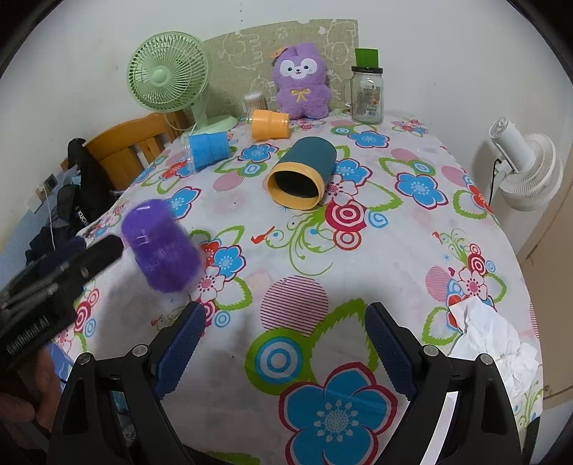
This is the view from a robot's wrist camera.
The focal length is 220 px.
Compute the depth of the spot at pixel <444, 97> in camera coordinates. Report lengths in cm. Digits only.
41

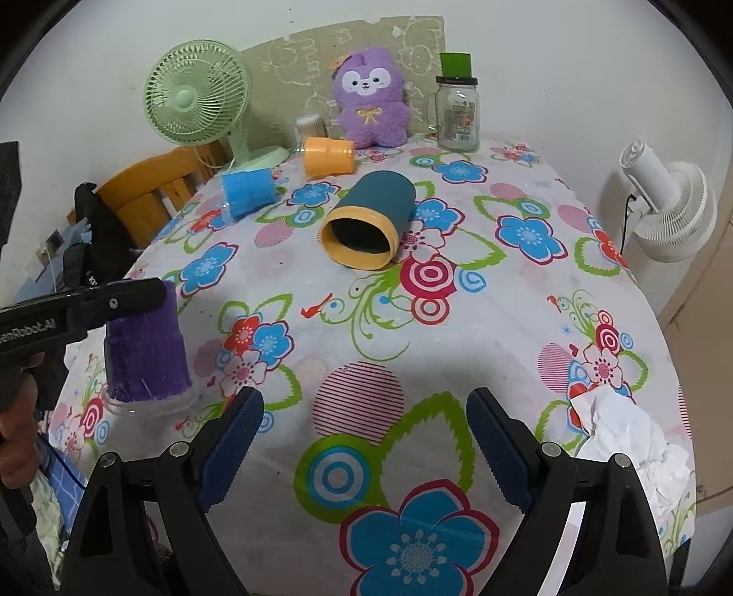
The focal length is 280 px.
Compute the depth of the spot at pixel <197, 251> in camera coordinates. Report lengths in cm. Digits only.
33

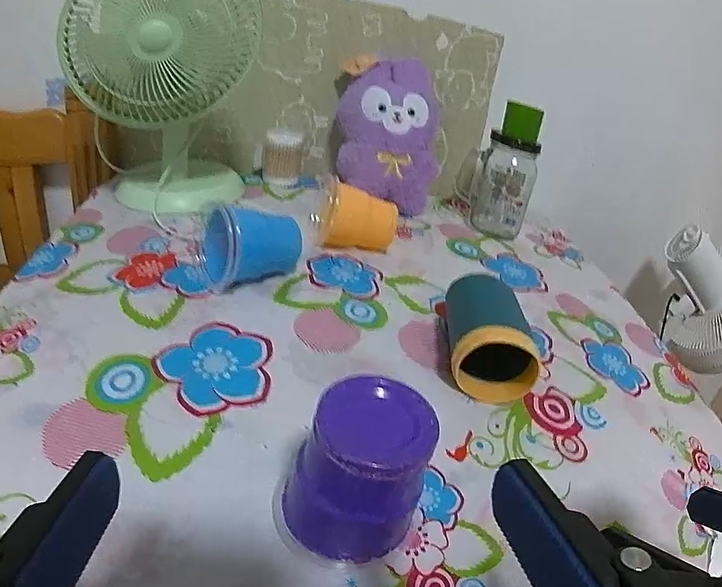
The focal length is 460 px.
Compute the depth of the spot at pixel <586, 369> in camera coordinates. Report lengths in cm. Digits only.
38

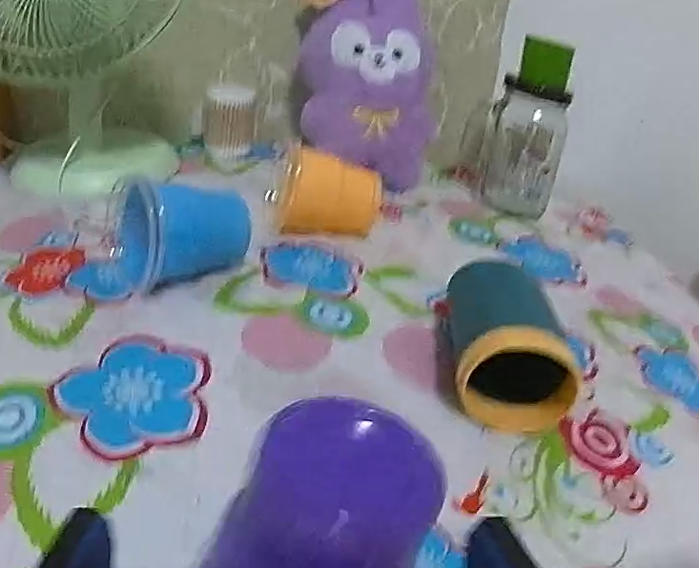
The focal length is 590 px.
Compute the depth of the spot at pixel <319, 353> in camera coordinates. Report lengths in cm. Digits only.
34

